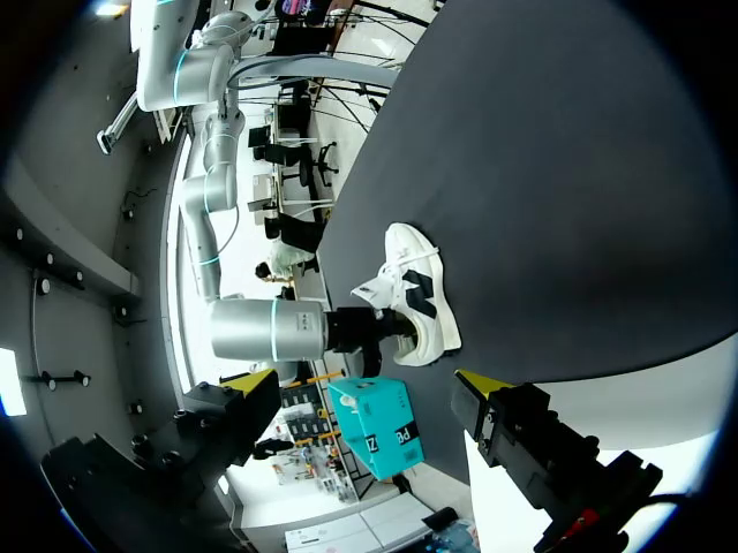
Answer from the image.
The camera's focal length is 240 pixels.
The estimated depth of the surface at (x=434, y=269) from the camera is 43.7 cm.
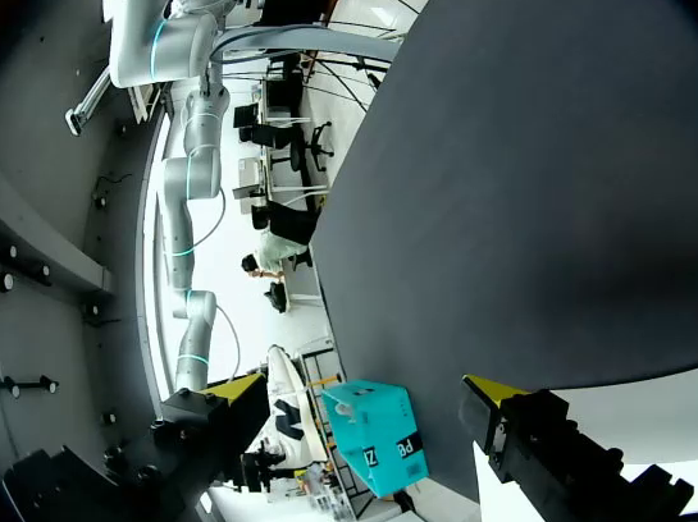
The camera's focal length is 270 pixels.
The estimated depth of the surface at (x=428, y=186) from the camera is 46.3 cm.
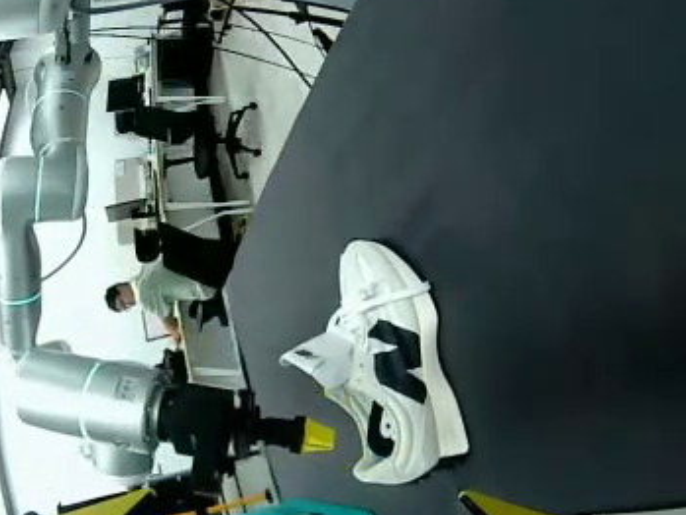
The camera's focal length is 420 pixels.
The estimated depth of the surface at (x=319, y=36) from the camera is 116.9 cm.
